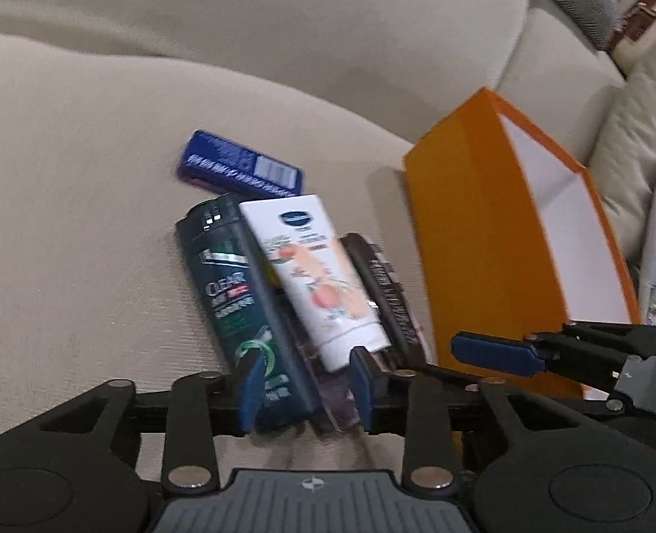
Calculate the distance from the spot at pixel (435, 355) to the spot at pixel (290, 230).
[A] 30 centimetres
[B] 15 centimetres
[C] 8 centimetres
B
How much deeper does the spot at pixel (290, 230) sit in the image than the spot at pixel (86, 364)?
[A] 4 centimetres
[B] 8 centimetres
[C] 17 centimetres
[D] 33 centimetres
A
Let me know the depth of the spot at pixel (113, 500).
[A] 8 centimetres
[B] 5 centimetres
B
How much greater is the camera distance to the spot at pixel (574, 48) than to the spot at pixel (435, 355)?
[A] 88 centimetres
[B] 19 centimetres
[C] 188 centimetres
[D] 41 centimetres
B
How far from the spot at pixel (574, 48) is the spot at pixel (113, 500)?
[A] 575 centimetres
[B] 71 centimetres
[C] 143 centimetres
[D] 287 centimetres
B
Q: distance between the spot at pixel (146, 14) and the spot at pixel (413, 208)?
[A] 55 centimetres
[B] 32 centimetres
B
